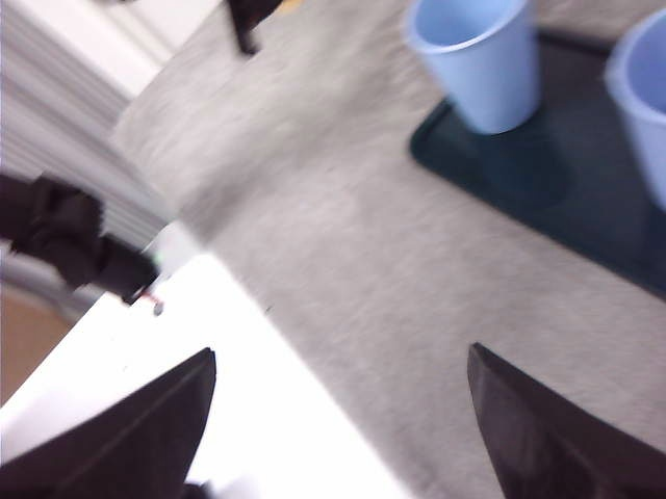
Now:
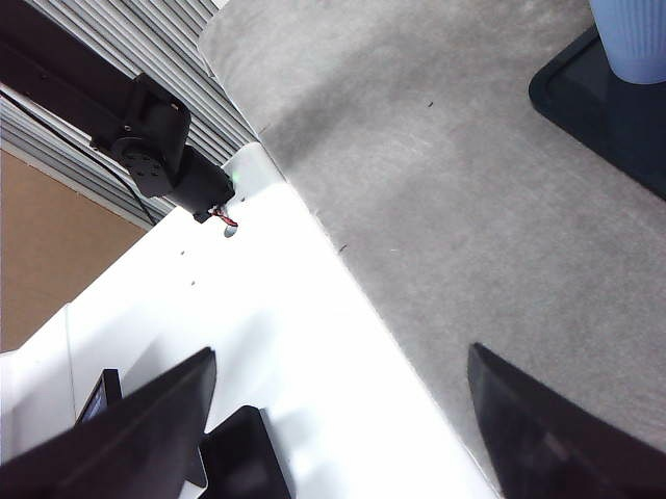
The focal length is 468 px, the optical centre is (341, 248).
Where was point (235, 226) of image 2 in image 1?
[163, 303]
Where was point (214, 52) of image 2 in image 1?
[130, 142]
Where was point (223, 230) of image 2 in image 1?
[151, 309]
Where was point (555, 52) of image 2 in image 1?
[426, 114]
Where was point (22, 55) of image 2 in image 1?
out of view
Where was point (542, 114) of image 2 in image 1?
[424, 167]
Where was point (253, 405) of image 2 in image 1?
[194, 483]
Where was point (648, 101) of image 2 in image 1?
[503, 146]
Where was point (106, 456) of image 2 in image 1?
on the gripper
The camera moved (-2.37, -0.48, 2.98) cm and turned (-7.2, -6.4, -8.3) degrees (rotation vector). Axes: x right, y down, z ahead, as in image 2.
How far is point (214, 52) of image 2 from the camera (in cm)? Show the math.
Same point in image 1: (130, 142)
Lens distortion: small
With the camera's turn undone = (130, 142) rotated by (7.2, 6.4, 8.3) degrees = (204, 58)
Parallax in x = 204 - 214 = -10 px
Pixels from centre = 204 - 341 = -137 px
Depth = (focal length * move right - pixels from centre * move ahead) / parallax = (468 * (-2.37) - (-137) * 2.98) / (-10) = (-1109.16 - (-408.26)) / (-10) = -700.9 / (-10) = 70.1 cm
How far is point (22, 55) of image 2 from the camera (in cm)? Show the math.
Same point in image 1: out of view, so can't triangulate
Depth ≈ 32.6 cm
